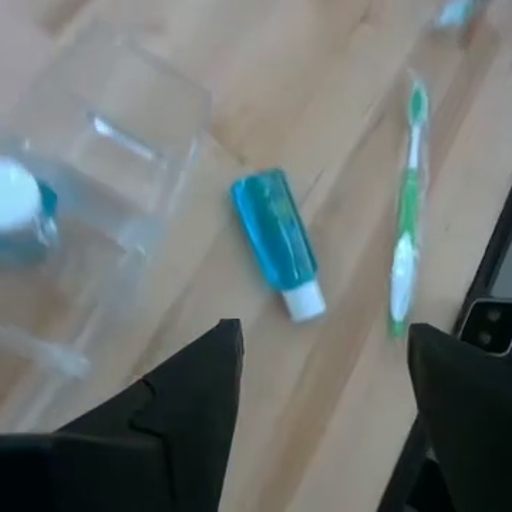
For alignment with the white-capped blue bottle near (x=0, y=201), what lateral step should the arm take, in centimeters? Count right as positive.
-10.5
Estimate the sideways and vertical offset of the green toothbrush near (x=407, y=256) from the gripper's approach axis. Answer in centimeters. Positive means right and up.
7.4, -5.0
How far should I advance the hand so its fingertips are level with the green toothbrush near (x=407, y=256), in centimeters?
20.3
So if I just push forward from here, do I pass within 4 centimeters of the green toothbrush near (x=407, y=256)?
No
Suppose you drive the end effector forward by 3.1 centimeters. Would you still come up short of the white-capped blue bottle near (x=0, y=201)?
Yes
